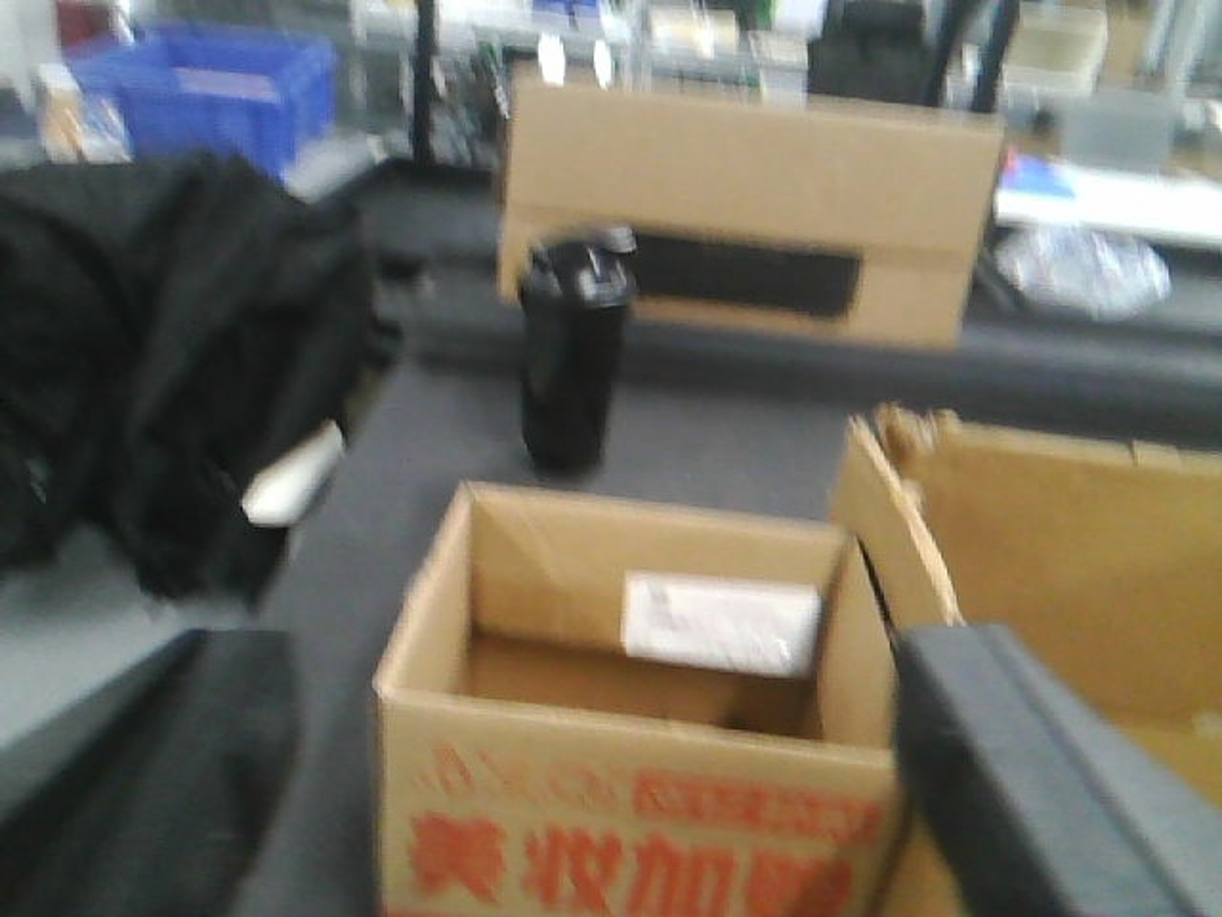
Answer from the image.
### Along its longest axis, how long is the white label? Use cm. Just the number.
10.2

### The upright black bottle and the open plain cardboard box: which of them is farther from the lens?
upright black bottle

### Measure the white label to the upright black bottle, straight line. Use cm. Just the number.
24.4

